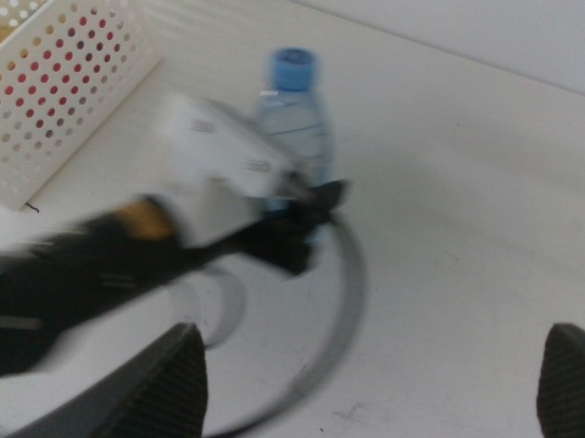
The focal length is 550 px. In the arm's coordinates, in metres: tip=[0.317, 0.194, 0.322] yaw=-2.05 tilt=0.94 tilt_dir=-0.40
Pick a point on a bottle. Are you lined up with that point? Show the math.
Bottle: at (291, 121)
Going straight down, the gripper lands: below the picture
Error right in the picture ≈ -0.069 m
Error up in the picture ≈ 0.268 m
Picture right, in the arm's axes = (cos(yaw), sin(yaw)) = (cos(-2.05), sin(-2.05)) = (-0.461, -0.887)
Picture up, in the arm's axes = (-sin(yaw), cos(yaw)) = (0.887, -0.461)
Move = error right × picture right + error up × picture up = -0.069 × (-0.461, -0.887) + 0.268 × (0.887, -0.461) = (0.270, -0.062) m
Target = tip + move = (0.317, 0.194) + (0.270, -0.062) = (0.587, 0.132) m
Distance to move = √(0.270² + (-0.062)²) = 0.277 m
Lined up (within 0.02 m)? 0.277 ≥ 0.02, so no
